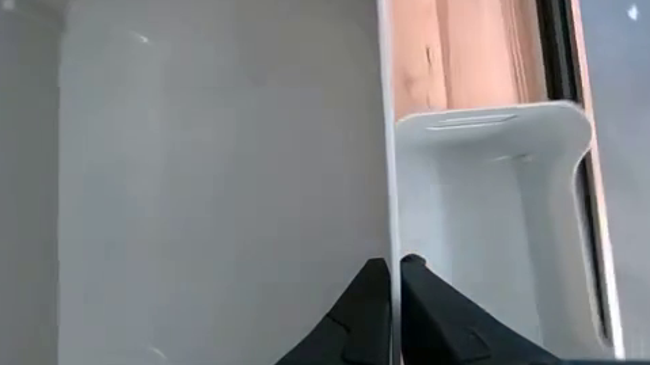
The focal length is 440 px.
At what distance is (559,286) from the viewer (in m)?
0.29

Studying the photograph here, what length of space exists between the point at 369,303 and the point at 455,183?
28.4 cm

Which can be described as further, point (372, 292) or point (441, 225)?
point (441, 225)

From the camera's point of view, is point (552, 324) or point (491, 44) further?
point (491, 44)

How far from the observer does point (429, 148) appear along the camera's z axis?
0.34m

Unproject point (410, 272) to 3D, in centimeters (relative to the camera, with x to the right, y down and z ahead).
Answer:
(1.9, 1.9, 9.4)

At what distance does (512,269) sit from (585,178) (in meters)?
0.10

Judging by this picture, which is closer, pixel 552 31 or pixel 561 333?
pixel 561 333

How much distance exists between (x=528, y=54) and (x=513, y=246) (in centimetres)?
17.3

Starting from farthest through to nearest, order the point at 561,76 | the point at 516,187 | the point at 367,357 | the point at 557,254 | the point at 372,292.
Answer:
the point at 561,76, the point at 516,187, the point at 557,254, the point at 372,292, the point at 367,357

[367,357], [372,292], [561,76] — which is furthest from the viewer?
[561,76]

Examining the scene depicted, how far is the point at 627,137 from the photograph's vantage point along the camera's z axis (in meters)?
1.46

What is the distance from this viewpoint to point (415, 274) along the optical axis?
92mm

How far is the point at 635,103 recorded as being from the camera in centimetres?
148.7

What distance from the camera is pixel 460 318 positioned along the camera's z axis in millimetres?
71

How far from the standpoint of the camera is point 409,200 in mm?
346

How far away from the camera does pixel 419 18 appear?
370 mm

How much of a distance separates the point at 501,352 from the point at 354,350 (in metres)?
0.02

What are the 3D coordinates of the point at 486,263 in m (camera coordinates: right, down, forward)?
(0.127, 0.064, 0.335)

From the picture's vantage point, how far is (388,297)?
3.23 inches

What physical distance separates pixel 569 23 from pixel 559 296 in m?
0.24

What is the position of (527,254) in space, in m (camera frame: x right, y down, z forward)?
(0.154, 0.055, 0.323)
